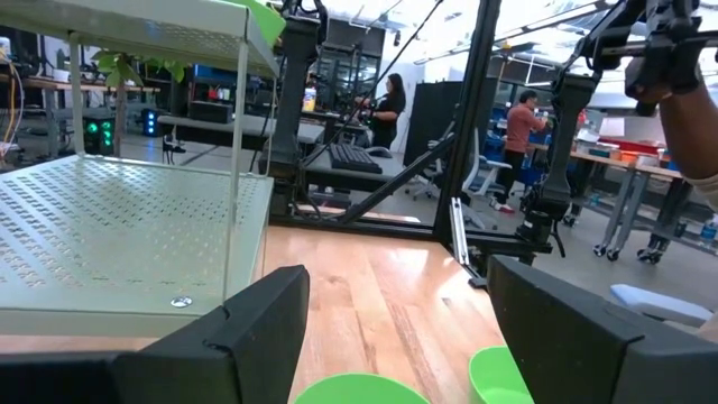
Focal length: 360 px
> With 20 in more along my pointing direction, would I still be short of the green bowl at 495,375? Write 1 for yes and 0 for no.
0
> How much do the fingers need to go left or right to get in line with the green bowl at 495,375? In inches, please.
Right by 5.0 in.
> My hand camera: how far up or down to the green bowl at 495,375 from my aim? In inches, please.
Down by 9.3 in.
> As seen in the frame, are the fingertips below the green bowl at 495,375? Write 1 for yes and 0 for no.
0.
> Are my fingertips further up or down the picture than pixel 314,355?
Up.
